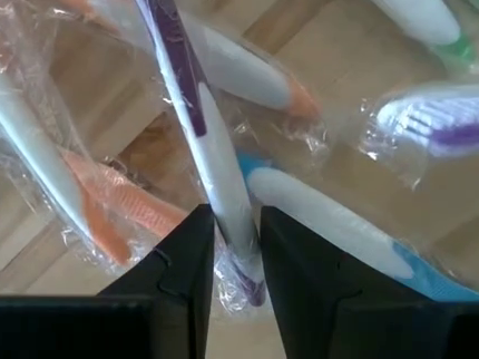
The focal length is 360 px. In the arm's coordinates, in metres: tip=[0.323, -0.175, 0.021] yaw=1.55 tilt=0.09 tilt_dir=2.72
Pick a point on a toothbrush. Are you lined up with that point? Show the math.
Toothbrush: at (218, 191)
Going straight down, the gripper lands at: (234, 224)
Offset right in the image ≈ -0.005 m
Offset up in the image ≈ 0.016 m
Image right, in the arm's axes = (cos(yaw), sin(yaw)) = (cos(1.55), sin(1.55)) = (0.021, 1.000)
Image up, in the arm's axes = (-sin(yaw), cos(yaw)) = (-1.000, 0.021)
Move = offset right × image right + offset up × image up = -0.005 × (0.021, 1.000) + 0.016 × (-1.000, 0.021) = (-0.016, -0.005) m
Target = tip + move = (0.323, -0.175) + (-0.016, -0.005) = (0.307, -0.180) m
Length of the move = √((-0.016)² + (-0.005)²) = 0.017 m
Lined up (within 0.02 m)? 0.017 < 0.02, so yes
